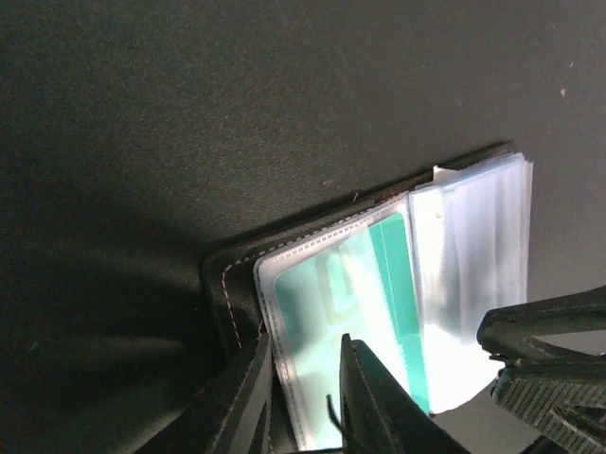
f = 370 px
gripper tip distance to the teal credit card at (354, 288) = 3 centimeters
